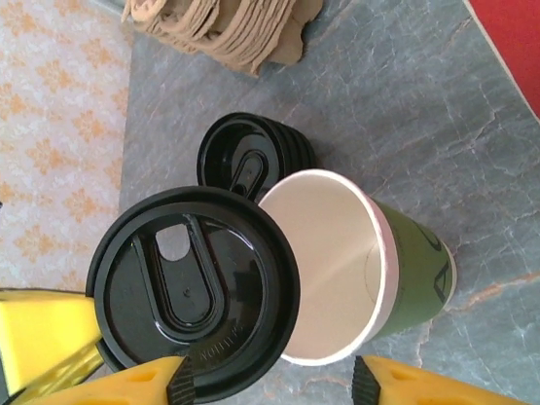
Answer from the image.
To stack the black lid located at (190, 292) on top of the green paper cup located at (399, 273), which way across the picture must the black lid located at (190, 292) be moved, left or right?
right
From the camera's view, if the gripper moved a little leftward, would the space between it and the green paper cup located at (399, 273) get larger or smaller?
larger
